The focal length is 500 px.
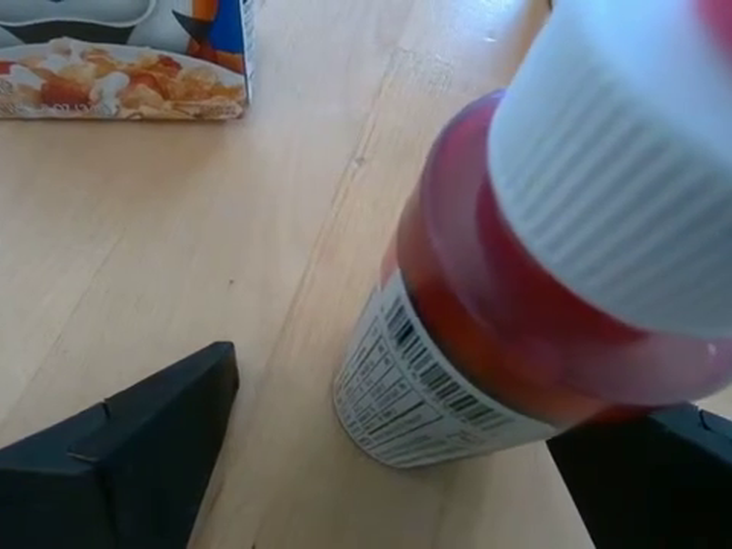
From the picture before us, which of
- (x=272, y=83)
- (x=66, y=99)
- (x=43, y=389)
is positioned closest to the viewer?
(x=43, y=389)

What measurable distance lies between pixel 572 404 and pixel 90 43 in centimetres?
12.2

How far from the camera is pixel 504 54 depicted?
167mm

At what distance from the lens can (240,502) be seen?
0.324 feet

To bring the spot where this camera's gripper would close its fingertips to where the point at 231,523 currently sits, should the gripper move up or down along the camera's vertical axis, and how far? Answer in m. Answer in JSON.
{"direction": "down", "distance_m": 0.030}

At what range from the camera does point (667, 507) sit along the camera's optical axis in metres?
0.069

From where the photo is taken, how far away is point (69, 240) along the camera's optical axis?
0.116 meters

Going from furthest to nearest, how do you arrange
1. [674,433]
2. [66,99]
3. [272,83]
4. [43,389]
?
1. [272,83]
2. [66,99]
3. [43,389]
4. [674,433]

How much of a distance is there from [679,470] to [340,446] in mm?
62

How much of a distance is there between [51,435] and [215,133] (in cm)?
9.6

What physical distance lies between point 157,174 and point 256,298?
4.4 cm

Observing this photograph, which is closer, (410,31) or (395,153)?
(395,153)

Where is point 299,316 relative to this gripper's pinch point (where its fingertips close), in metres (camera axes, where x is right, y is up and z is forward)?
(-0.019, 0.010, 0.008)

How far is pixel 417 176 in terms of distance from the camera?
0.141 metres

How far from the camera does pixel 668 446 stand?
69 millimetres

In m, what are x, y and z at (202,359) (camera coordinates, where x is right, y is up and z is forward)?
(-0.032, -0.016, 0.093)

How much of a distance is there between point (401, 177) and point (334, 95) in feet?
0.113

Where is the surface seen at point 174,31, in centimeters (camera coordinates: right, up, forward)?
(-4.4, 5.5, 11.0)

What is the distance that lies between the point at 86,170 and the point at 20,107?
2.4 cm

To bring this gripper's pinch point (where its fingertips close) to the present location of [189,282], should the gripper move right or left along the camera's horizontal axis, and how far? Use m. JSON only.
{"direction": "left", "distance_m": 0.045}

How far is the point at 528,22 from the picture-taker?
176mm

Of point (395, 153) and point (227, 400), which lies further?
point (395, 153)

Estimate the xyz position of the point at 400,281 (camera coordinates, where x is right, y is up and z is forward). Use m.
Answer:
(0.004, -0.001, 0.056)

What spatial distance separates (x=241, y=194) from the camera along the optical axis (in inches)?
5.08

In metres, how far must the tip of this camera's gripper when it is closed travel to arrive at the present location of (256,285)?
0.036

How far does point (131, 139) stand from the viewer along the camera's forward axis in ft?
0.430

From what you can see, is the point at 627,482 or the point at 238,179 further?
the point at 238,179
